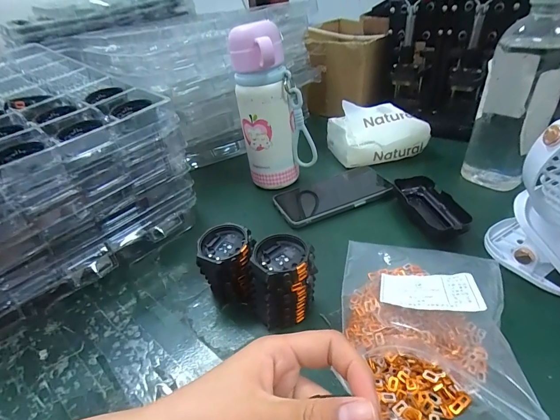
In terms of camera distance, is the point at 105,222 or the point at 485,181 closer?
the point at 105,222

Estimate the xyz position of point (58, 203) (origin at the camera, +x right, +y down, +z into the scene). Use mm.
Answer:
(-212, -7, 318)

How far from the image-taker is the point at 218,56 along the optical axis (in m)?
0.500

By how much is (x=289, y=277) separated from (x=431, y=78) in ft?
1.788

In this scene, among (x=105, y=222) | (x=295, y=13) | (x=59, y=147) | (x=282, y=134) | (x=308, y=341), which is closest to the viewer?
(x=308, y=341)

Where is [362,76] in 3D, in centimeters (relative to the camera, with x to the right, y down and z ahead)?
(15.7, -25.5, 63.7)

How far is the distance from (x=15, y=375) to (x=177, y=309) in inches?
5.65

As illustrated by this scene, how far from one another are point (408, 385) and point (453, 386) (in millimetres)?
33

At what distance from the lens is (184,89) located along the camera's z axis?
494 millimetres

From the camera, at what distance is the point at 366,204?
44.7cm

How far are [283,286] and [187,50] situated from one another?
1.222ft

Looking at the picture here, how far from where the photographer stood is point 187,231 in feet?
1.455

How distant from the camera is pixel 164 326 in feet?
1.054

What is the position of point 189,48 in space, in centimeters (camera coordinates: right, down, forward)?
(-12.8, -22.9, 47.2)

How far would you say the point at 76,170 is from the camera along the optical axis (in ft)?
1.029

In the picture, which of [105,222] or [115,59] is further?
[115,59]

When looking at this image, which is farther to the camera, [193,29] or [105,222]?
[193,29]

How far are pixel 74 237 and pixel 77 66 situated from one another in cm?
29.6

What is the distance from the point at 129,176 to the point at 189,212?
4.03 inches

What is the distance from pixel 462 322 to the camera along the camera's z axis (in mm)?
292

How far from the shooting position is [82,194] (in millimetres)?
330

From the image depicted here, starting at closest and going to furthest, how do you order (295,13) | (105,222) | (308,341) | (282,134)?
1. (308,341)
2. (105,222)
3. (282,134)
4. (295,13)

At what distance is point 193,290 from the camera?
35.3 centimetres
